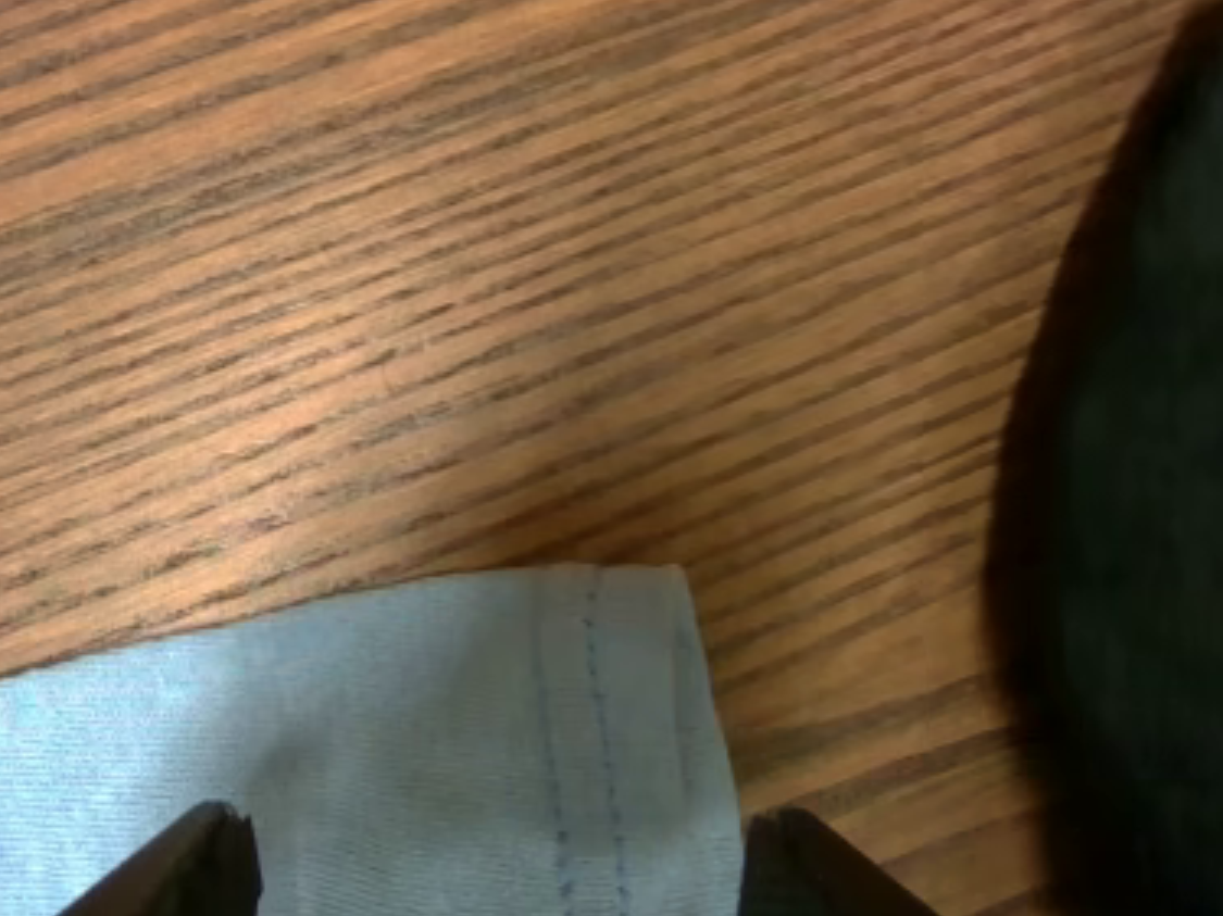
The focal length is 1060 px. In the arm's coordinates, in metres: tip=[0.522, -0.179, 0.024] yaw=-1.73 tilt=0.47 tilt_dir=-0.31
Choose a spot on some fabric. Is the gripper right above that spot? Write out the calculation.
Fabric: at (451, 728)
Going straight down, the gripper lands at: (478, 786)
Error right in the image ≈ -0.003 m
Error up in the image ≈ 0.007 m
Image right, in the arm's axes = (cos(yaw), sin(yaw)) = (cos(-1.73), sin(-1.73)) = (-0.159, -0.987)
Image up, in the arm's axes = (-sin(yaw), cos(yaw)) = (0.987, -0.159)
Move = error right · image right + error up · image up = -0.003 · (-0.159, -0.987) + 0.007 · (0.987, -0.159) = (0.007, 0.002) m
Goal = tip + move = (0.522, -0.179) + (0.007, 0.002) = (0.529, -0.177) m
Length of the move = √(0.007² + 0.002²) = 0.007 m
Lined up (within 0.02 m)? 0.007 < 0.02, so yes
